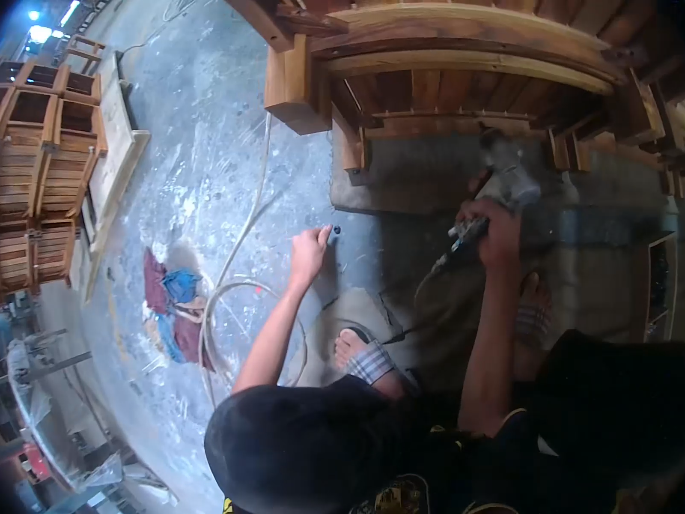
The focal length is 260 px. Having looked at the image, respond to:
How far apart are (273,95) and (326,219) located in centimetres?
37.6

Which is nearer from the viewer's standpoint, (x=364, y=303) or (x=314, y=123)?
(x=314, y=123)

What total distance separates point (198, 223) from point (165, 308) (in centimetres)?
33.7

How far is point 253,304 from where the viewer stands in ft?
2.16

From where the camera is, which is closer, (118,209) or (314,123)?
(314,123)

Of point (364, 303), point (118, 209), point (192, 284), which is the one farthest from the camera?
point (118, 209)

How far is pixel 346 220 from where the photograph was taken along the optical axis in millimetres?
566

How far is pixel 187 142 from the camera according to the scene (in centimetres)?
67.6

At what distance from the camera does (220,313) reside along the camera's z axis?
68.9 centimetres

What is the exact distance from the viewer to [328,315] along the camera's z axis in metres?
0.59

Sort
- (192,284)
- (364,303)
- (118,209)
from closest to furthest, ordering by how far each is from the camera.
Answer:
(364,303) < (192,284) < (118,209)

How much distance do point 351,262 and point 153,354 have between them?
3.056 feet

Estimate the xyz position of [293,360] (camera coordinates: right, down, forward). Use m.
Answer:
(-0.127, 0.267, 0.637)

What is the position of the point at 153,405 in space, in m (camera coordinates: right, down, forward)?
(-0.959, 0.746, 0.907)

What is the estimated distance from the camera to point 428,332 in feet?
1.73

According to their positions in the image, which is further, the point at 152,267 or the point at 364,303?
the point at 152,267

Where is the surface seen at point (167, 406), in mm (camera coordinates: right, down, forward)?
(-796, 675, 849)

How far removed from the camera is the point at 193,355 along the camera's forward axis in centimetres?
73.8

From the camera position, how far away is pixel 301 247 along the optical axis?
1.619 feet

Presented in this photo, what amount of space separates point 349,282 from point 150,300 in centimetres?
75.4

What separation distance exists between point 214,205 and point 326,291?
1.285 ft

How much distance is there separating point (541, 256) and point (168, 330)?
3.703 feet

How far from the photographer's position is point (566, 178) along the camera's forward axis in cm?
42.0
